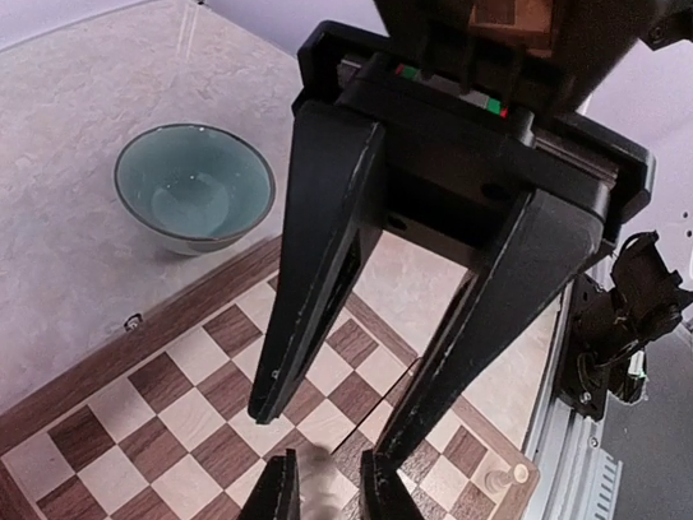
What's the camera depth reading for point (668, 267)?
~339 mm.
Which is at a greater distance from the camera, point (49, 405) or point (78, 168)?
Point (78, 168).
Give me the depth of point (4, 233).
~283 mm.
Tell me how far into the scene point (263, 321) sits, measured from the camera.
~305 mm.
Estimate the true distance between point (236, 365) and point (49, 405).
~122 mm.
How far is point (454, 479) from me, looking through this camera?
~283 mm.
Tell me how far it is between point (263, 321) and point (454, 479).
~174 mm.
